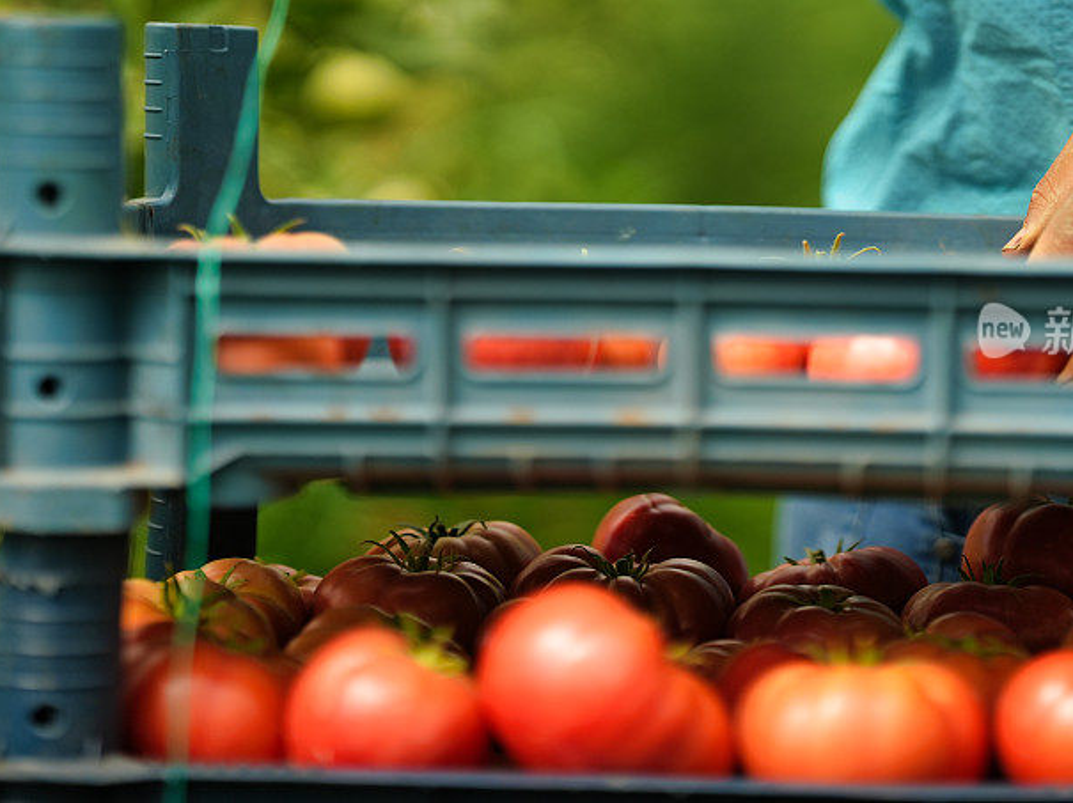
The depth at point x=29, y=617 is 0.92m.
Measured from the camera, the ribbed heirloom tomato located at x=595, y=690 is 0.92m away.
The distance separating the red tomato located at x=862, y=724 and the ribbed heirloom tomato located at x=595, y=690 is roughly 0.10m.
Along the camera's viewing axis, the red tomato located at x=862, y=724 is 0.92m out.
The distance from the camera to point x=556, y=277 comes out to 0.91m.
As far as I can tell, point x=87, y=179 is 0.91m from the camera.
